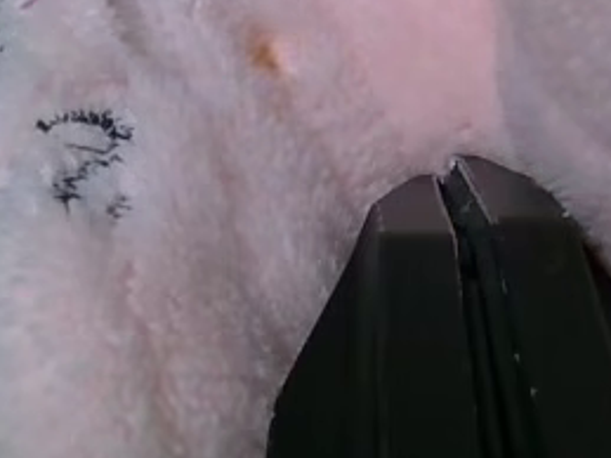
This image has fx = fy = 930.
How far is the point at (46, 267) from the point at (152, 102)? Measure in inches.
approx 0.8 in

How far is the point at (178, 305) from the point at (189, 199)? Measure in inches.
approx 0.4 in

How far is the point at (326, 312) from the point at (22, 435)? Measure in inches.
approx 0.9 in

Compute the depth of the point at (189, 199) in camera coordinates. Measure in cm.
Looks like 8.4 cm.

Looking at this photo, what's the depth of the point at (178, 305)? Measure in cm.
Estimated at 7.6 cm.

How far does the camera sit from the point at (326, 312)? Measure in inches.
It's roughly 2.7 in from the lens.

